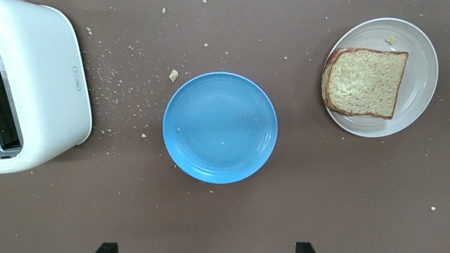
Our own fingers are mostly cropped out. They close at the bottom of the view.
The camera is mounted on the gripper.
- L/R of the slice at (361, 81) w.r.t. gripper: right
- the toaster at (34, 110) up/down from approach axis (gripper frame) (millimeters): up: 75
- fingertip-to-toaster lateral offset (millimeters): left: 230
- distance from fingertips to the blue plate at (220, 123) (millimeters): 379
- forward gap from the gripper tips along the gripper's pointing direction to the toaster (millimeters): 214
- forward end effector travel left to the slice at (361, 81) (millimeters): 337
- the slice at (361, 81) vertical offset from gripper line, tool frame (millimeters): up: 122
